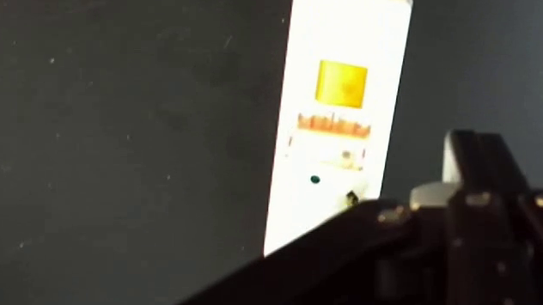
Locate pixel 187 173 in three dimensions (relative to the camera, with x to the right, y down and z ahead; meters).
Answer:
(-0.043, 0.010, 0.344)

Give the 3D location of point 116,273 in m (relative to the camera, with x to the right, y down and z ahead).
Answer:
(-0.085, 0.067, 0.377)

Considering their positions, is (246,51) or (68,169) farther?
(68,169)

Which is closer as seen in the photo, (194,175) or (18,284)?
(194,175)

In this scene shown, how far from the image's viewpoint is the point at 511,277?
93mm

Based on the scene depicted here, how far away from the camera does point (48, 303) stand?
0.394 meters

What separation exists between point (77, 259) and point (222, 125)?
0.396 ft

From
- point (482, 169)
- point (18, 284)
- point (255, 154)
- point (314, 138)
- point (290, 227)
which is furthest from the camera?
point (18, 284)

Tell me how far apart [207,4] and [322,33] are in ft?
0.237

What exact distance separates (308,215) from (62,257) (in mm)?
156

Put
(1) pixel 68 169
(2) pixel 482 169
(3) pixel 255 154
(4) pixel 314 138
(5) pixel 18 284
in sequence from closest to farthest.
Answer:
(2) pixel 482 169
(4) pixel 314 138
(3) pixel 255 154
(1) pixel 68 169
(5) pixel 18 284

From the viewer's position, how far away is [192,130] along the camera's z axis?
33.5 centimetres

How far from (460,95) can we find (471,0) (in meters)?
0.047

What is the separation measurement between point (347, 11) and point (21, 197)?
21.5 centimetres

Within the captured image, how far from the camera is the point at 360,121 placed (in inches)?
10.83

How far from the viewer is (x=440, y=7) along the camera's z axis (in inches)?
11.18

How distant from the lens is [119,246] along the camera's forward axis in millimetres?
370

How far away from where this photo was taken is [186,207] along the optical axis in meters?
0.352

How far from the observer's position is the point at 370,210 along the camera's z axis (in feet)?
0.393

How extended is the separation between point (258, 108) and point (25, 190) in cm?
14.0

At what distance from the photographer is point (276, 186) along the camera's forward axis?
29.7 cm

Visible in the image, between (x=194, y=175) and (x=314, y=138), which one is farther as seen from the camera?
(x=194, y=175)

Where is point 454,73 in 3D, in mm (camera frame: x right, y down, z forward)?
(88, -38, 293)
